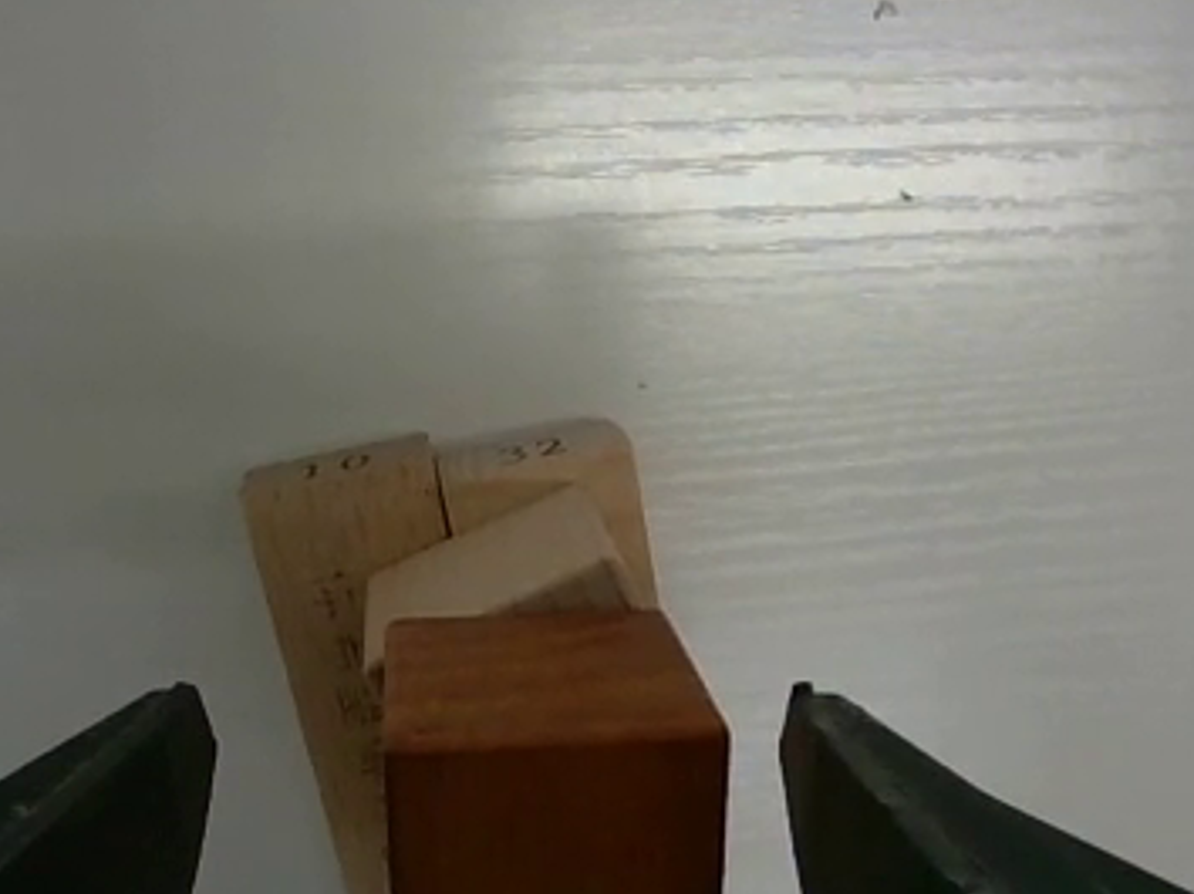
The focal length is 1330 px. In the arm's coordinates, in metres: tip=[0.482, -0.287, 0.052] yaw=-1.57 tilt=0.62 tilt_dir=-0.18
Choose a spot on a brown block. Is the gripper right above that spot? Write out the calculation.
Brown block: pixel (554, 743)
Going straight down, the gripper lands at: (489, 715)
Gap right in the picture ≈ 0.002 m
Gap up in the picture ≈ 0.012 m, after correcting for the viewing angle (in raw pixels, the point is below the landing spot)
Picture right, in the arm's axes = (cos(yaw), sin(yaw)) = (cos(-1.57), sin(-1.57)) = (0.001, -1.000)
Picture up, in the arm's axes = (-sin(yaw), cos(yaw)) = (1.000, 0.001)
Move = gap right × picture right + gap up × picture up = 0.002 × (0.001, -1.000) + 0.012 × (1.000, 0.001) = (0.012, -0.002) m
New position = tip + move = (0.482, -0.287) + (0.012, -0.002) = (0.494, -0.289) m
Length of the move = √(0.012² + (-0.002)²) = 0.012 m
Lined up (within 0.02 m)? 0.012 < 0.02, so yes
